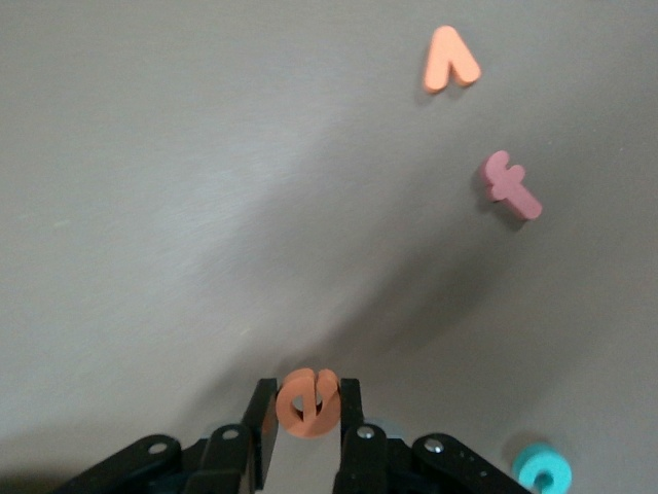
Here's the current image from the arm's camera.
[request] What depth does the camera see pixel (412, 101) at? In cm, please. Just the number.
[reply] 17.2
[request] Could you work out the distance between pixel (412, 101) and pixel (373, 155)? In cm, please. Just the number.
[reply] 2.9
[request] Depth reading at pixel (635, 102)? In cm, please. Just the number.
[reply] 17.4
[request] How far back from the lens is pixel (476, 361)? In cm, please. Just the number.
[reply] 18.4
